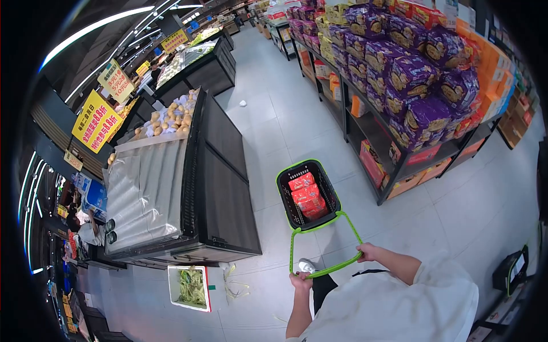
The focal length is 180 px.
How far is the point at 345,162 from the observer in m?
1.826

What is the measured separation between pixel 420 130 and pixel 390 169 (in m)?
0.584

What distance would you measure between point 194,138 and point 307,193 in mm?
998

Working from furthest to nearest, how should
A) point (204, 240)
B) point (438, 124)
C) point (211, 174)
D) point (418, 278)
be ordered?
point (211, 174), point (204, 240), point (438, 124), point (418, 278)

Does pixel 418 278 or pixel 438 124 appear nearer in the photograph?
pixel 418 278

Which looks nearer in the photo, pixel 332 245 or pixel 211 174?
pixel 211 174

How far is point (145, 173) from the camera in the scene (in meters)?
0.993

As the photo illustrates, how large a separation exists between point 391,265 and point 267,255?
1.353 m

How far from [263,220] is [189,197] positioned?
37.97 inches

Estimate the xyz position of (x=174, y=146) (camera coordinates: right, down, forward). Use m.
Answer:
(-0.866, -0.285, 1.155)

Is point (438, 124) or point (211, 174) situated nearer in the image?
point (438, 124)

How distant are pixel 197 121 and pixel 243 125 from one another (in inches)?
64.01

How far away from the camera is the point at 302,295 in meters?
0.552

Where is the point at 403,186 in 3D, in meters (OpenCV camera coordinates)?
(0.928, 0.026, 1.135)

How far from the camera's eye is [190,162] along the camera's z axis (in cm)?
106.0

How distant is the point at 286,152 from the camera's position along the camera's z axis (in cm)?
213.0

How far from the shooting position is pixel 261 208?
71.18 inches

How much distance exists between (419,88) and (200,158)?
1.407m

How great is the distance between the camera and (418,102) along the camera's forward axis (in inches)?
19.84

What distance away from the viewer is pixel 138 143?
1125 mm

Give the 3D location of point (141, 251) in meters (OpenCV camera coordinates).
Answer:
(-1.220, 0.591, 1.024)

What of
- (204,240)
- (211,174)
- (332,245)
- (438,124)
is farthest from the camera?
(332,245)

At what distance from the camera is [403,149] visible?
0.730 metres
